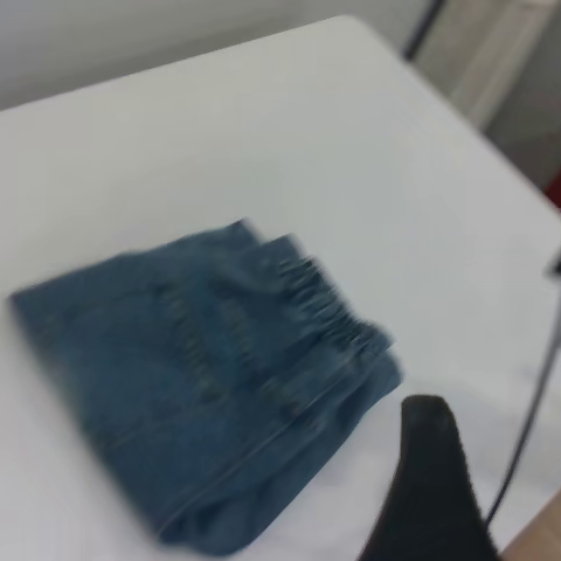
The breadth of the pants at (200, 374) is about 26.5 centimeters.
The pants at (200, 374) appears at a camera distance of 59.7 centimeters.
